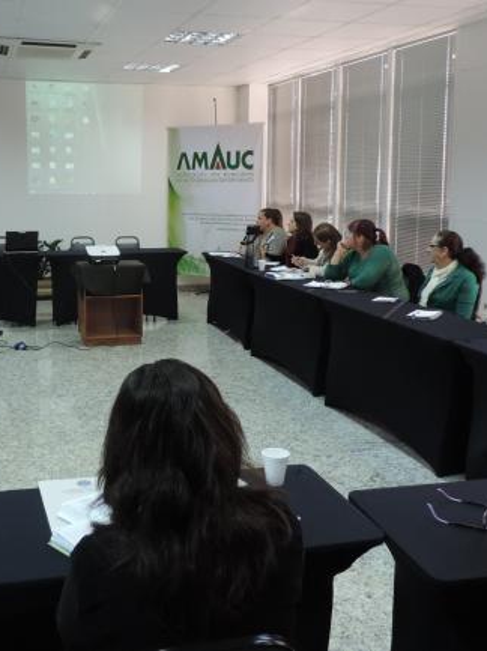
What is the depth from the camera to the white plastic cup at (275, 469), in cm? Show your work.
Edges: (275, 447), (275, 487)
Actual size parallel to the image plane ≈ 10.4 cm
Size in pixels = 487 - 447 = 40 px
Focal length ≈ 760 px
Depth = focal length · actual size / size in pixels = 760 · 10.4 / 40 = 197.6 cm
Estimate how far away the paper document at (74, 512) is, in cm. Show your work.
Edges: (67, 478), (67, 556)
Actual size parallel to the image plane ≈ 18.0 cm
Size in pixels = 556 - 478 = 78 px
Depth = focal length · actual size / size in pixels = 760 · 18.0 / 78 = 175.4 cm
